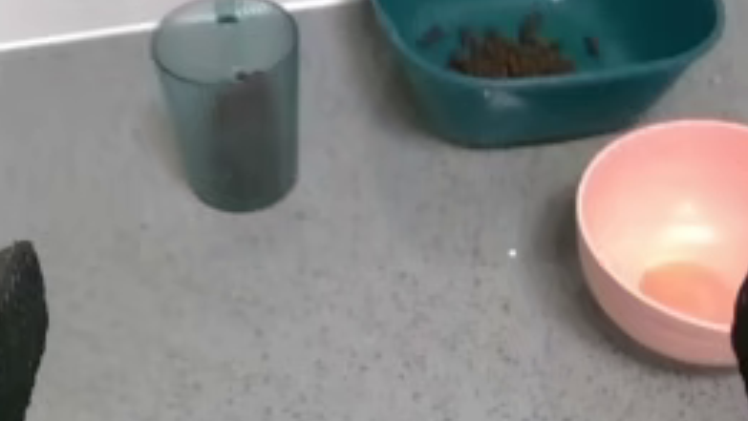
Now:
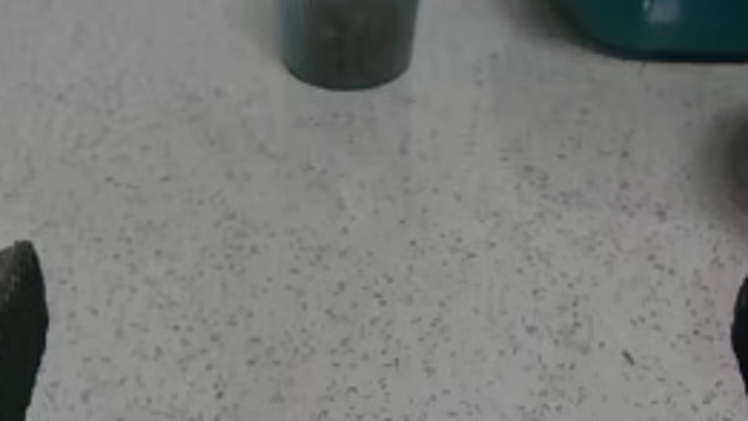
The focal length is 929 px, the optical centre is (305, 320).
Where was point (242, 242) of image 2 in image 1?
[184, 378]
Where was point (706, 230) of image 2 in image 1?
[540, 316]
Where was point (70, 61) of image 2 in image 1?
[9, 206]
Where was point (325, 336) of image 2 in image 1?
out of view
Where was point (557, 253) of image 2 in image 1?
[427, 357]
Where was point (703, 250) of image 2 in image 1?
[537, 339]
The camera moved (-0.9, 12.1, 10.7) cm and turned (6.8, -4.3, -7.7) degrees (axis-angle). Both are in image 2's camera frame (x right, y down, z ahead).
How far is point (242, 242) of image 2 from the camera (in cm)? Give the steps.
In image 1: (184, 378)
Lens distortion: small
Without the rotation = (184, 378) rotated by (-6.8, 4.3, 7.7) degrees = (239, 477)
Disparity in y = 477 - 242 = 235 px
Pixels from centre = 477 - 320 = 157 px
Depth = (focal length * move down - pixels from centre * move ahead) / disparity = (929 * 12.1 - 157 * 10.7) / 235 = (11240.9 - 1679.9) / 235 = 9561 / 235 = 40.7 cm
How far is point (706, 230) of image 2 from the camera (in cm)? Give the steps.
In image 1: (540, 316)
Lens distortion: small
Without the rotation = (540, 316) rotated by (-6.8, 4.3, 7.7) degrees = (609, 465)
Disparity in y = 465 - 230 = 235 px
Pixels from centre = 465 - 320 = 145 px
Depth = (focal length * move down - pixels from centre * move ahead) / disparity = (929 * 12.1 - 145 * 10.7) / 235 = (11240.9 - 1551.5) / 235 = 9689.4 / 235 = 41.2 cm
